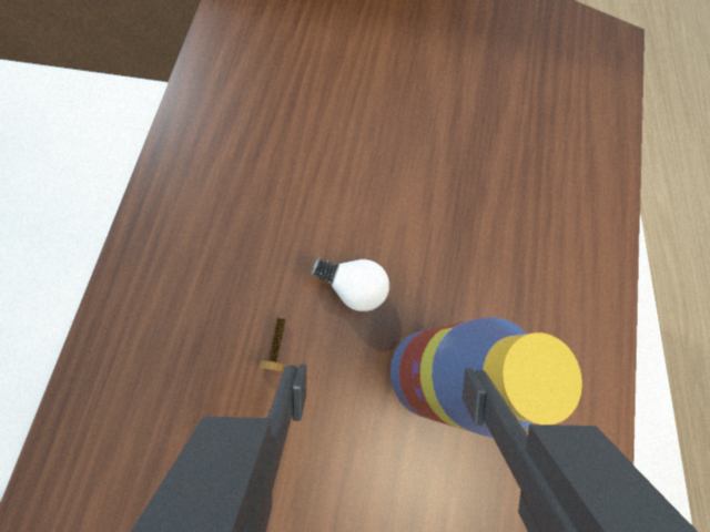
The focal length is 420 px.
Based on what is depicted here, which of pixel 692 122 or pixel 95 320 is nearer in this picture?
pixel 95 320

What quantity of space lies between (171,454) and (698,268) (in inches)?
64.20

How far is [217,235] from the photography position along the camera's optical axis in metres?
0.224

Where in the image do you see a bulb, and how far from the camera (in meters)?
(355, 282), 0.209 meters

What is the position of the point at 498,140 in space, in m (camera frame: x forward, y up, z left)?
(0.279, 0.084, -0.095)

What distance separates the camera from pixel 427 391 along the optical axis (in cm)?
17.9

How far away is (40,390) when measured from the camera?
191mm

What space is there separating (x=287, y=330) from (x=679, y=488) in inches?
9.95

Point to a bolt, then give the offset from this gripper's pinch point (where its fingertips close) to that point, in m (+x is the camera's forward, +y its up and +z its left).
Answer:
[275,347], offset (0.079, -0.005, 0.049)

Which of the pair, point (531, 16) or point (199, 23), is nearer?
point (199, 23)

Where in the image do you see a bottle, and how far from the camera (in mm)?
(510, 362), 140 mm

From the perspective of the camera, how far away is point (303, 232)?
235mm

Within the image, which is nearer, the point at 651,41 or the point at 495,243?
the point at 495,243

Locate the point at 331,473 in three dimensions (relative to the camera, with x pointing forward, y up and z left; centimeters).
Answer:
(20.9, -10.4, 1.2)

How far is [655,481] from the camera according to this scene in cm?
25.0

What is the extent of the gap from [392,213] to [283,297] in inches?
3.19

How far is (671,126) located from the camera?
56.93 inches

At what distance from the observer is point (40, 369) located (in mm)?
193

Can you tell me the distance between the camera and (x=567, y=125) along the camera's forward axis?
0.969 ft

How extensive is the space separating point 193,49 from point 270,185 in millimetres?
94
